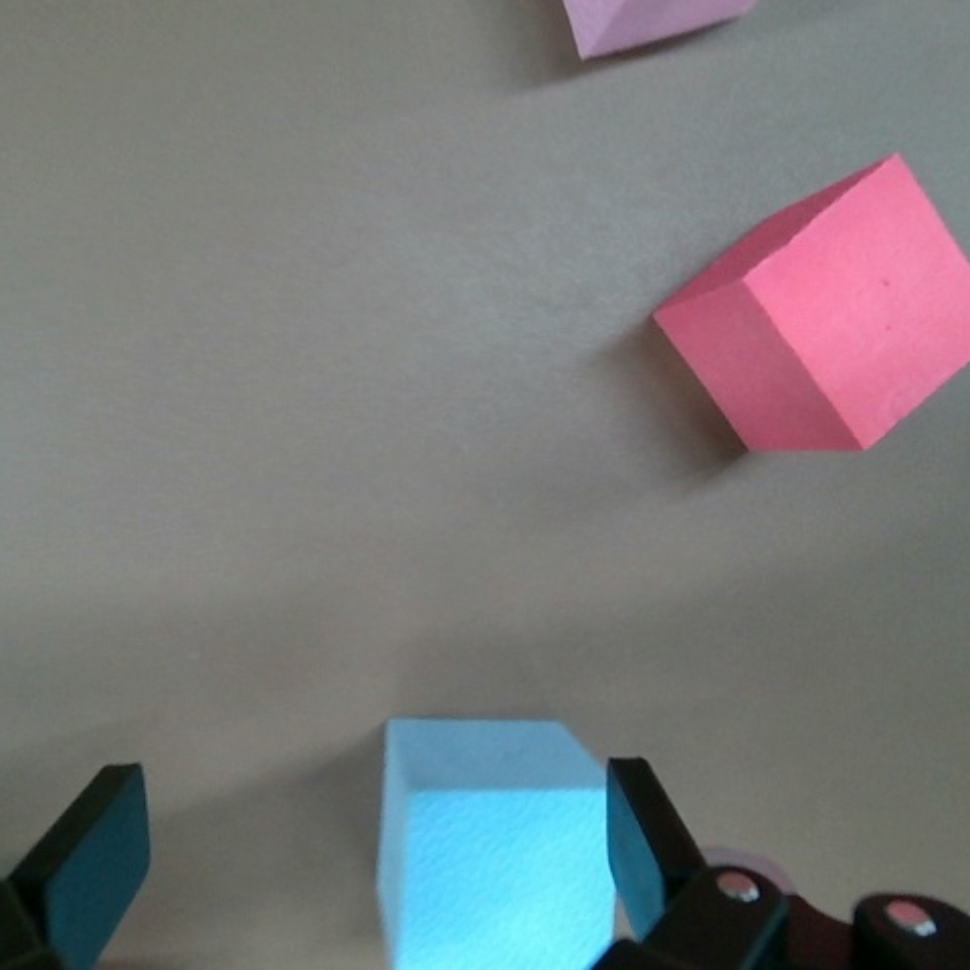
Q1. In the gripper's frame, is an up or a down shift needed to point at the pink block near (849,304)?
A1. Move up.

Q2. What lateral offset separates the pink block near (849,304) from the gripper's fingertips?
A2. Looks like 130 millimeters right.

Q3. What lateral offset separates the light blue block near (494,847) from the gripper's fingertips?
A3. Looks like 28 millimeters right.

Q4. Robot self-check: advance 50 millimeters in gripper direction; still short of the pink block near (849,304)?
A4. Yes

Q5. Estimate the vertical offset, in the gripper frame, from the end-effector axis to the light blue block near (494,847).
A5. Go 40 millimeters down.

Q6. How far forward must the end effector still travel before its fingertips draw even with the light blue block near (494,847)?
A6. Approximately 38 millimeters.

